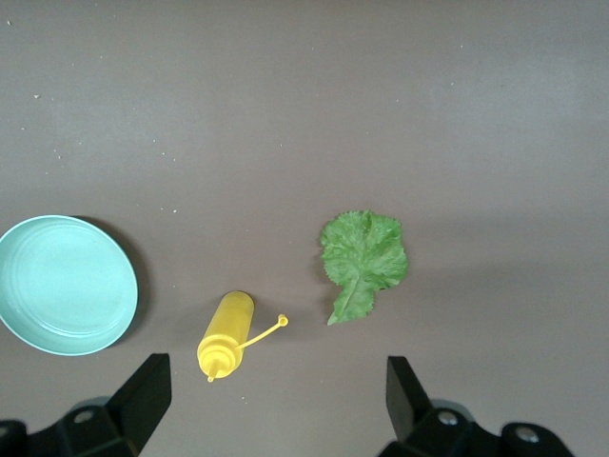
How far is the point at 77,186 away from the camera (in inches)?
19.31

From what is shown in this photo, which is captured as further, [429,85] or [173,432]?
[173,432]

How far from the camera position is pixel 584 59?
1.518ft

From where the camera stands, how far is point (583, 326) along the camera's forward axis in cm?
53.1

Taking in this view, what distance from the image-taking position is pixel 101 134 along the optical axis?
478 mm

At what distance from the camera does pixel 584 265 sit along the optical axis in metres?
0.514

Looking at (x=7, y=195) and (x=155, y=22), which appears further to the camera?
(x=7, y=195)

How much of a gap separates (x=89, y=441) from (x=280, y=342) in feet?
1.490

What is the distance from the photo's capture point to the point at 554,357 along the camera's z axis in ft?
1.774

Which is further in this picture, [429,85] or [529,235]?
[529,235]

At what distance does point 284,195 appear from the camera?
1.623 ft

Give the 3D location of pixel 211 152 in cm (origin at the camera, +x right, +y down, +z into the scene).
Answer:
(-12.5, -10.1, 48.3)

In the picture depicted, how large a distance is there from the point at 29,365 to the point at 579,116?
844mm

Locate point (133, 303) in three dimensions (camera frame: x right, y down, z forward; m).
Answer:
(-0.236, 0.100, 0.500)

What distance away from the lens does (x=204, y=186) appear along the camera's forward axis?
0.491 metres

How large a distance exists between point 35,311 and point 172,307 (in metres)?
0.193

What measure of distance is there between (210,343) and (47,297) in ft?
0.976

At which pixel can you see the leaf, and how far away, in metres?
(363, 259), 0.499 metres
